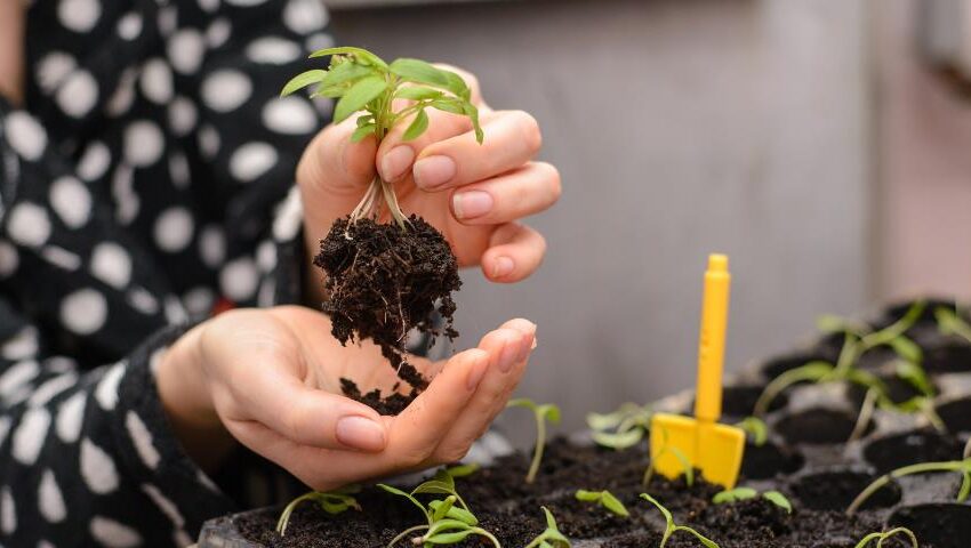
Prompt: Let me know the depth of the yellow plastic plant marker.
Response: I'd estimate 57.4 cm.

